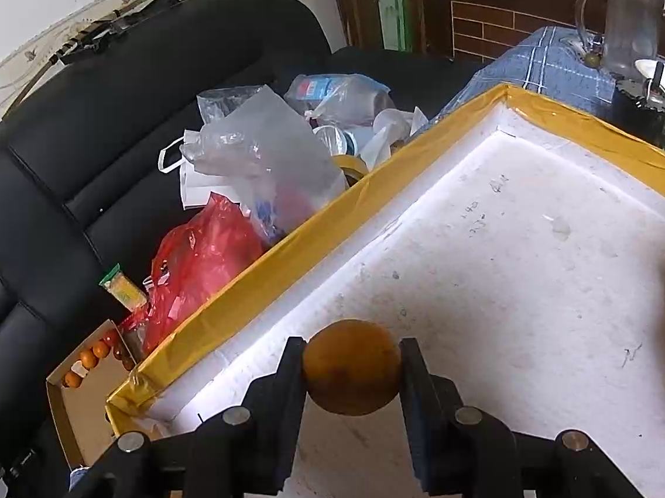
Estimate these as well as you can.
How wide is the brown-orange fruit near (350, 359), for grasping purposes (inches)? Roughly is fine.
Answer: 1
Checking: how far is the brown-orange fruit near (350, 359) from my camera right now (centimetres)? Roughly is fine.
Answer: 10
